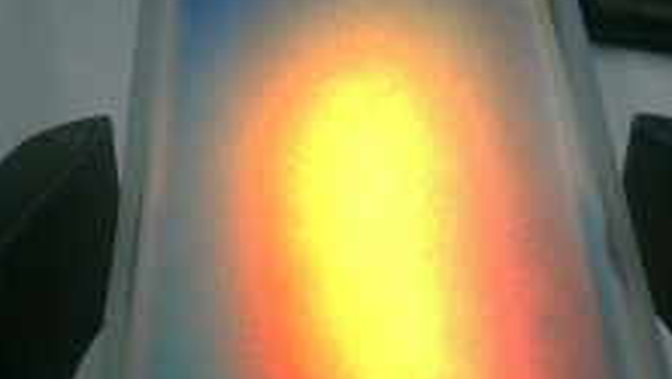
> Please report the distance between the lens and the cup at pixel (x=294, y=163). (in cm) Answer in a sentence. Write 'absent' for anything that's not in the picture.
absent
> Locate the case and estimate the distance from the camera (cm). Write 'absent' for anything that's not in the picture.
(x=379, y=231), 8.9 cm
